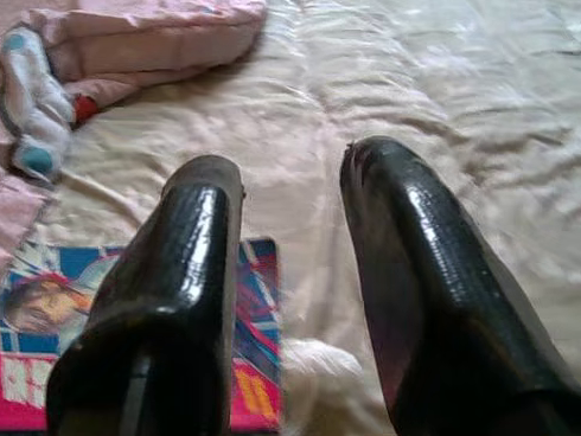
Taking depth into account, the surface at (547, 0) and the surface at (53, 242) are 842 millimetres apart.
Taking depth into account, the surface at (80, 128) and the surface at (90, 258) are 203 millimetres apart.
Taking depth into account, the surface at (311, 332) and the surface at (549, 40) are 619 millimetres apart.
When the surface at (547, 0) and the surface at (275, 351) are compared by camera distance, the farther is the surface at (547, 0).
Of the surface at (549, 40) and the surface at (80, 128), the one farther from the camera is the surface at (549, 40).
